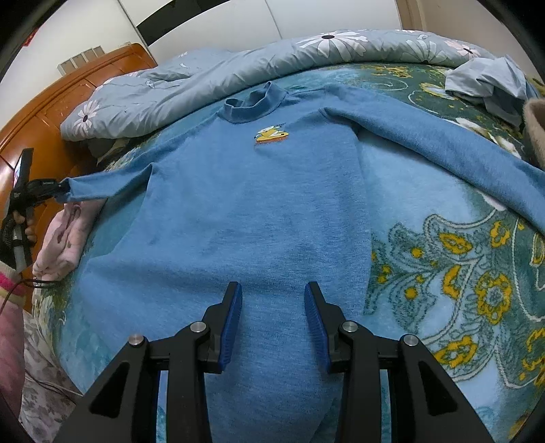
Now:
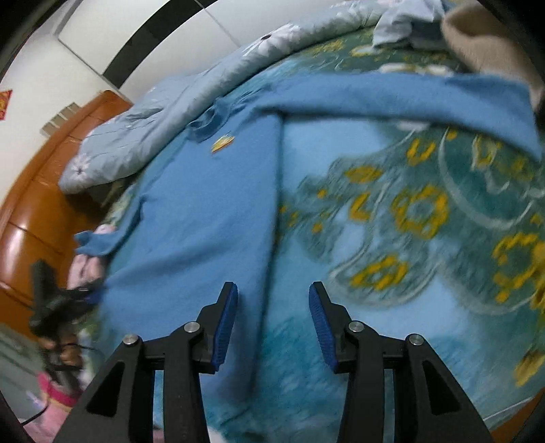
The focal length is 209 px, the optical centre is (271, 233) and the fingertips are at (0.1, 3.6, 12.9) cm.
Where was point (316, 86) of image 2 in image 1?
[402, 114]
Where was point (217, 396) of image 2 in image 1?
out of view
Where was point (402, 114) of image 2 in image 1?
[489, 188]
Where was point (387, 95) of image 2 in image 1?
[480, 160]
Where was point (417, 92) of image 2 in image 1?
[503, 168]
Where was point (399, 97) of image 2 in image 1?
[489, 168]
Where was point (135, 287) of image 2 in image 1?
[126, 286]
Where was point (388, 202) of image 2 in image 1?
[474, 281]
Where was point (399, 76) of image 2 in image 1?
[483, 141]
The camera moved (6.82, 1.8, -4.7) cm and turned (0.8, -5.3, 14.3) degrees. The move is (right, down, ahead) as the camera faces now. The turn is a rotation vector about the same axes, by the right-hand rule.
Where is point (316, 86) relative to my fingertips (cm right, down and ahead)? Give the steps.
Match in image 1: (402, 114)
Lens distortion: too large to triangulate
Estimated depth ≈ 20.4 cm
Right of the camera ≈ 5.4 cm
Down from the camera ≈ -18.0 cm
Offset = (right, down, depth) − fingertips = (5.4, -18.0, 20.4) − (0.1, 3.6, 12.9) = (5.3, -21.6, 7.5) cm
Would the fingertips close on that exact spot? no
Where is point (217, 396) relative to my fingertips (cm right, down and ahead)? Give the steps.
Match in image 1: out of view, so can't triangulate
Estimated depth ≈ 11.3 cm
Right of the camera ≈ -3.9 cm
Down from the camera ≈ 11.7 cm
Offset = (right, down, depth) − fingertips = (-3.9, 11.7, 11.3) − (0.1, 3.6, 12.9) = (-4.0, 8.1, -1.6) cm
Would the fingertips close on that exact spot? no
